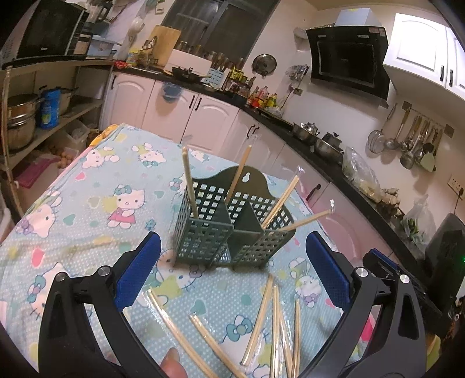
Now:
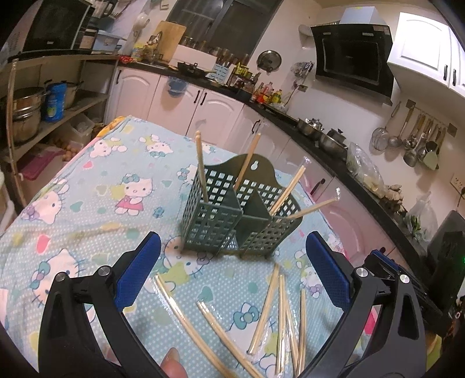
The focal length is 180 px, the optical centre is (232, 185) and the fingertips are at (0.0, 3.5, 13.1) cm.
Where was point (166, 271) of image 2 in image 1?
[159, 285]
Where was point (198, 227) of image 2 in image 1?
[189, 241]
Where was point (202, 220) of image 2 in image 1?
[193, 235]
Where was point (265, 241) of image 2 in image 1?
[258, 253]
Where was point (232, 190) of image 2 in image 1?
[223, 202]
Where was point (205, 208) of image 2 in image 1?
[194, 223]
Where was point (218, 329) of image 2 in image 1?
[211, 341]
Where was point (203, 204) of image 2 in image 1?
[193, 220]
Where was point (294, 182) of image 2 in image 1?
[288, 192]
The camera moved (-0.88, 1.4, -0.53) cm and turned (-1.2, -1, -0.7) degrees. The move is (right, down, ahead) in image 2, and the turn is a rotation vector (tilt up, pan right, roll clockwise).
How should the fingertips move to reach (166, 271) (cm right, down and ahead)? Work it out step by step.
Match in image 1: (159, 285)
Lens distortion: too large to triangulate
Estimated depth ≈ 21.9 cm
Right of the camera ≈ -9.2 cm
Down from the camera ≈ 12.1 cm
From the fingertips = (right, down, depth) − fingertips = (-9.2, 12.1, 21.9) − (0.0, 3.5, 13.1) = (-9.2, 8.6, 8.8) cm
Is that point where the fingertips would close? no
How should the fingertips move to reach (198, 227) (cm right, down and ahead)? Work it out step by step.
Match in image 1: (189, 241)
Lens distortion: too large to triangulate
Estimated depth ≈ 23.9 cm
Right of the camera ≈ -4.6 cm
Down from the camera ≈ 5.8 cm
From the fingertips = (right, down, depth) − fingertips = (-4.6, 5.8, 23.9) − (0.0, 3.5, 13.1) = (-4.6, 2.3, 10.8) cm
Is that point where the fingertips would close? no
